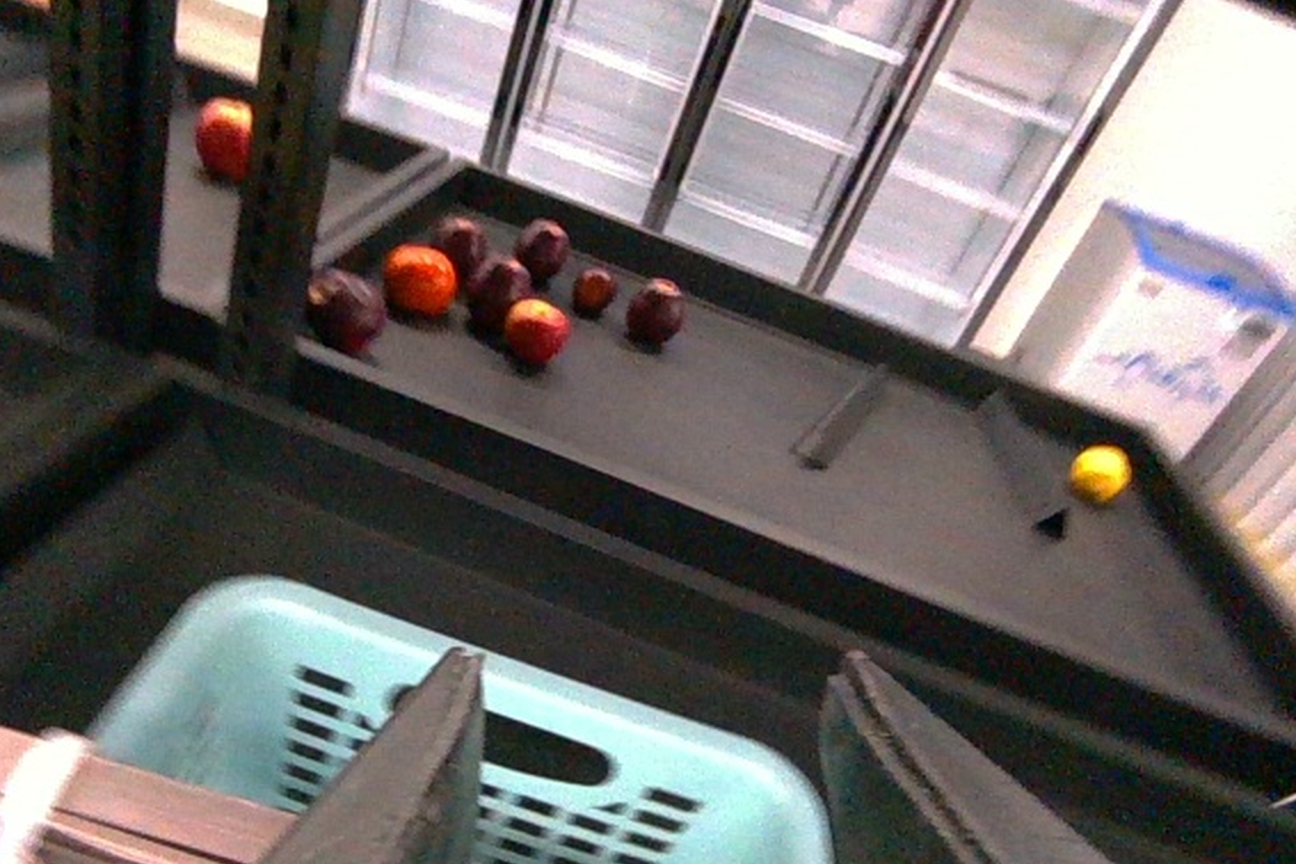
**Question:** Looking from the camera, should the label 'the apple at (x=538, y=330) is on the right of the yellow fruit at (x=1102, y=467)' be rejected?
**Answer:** Yes

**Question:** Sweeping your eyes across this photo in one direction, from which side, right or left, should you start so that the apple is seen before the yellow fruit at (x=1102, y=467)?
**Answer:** Left

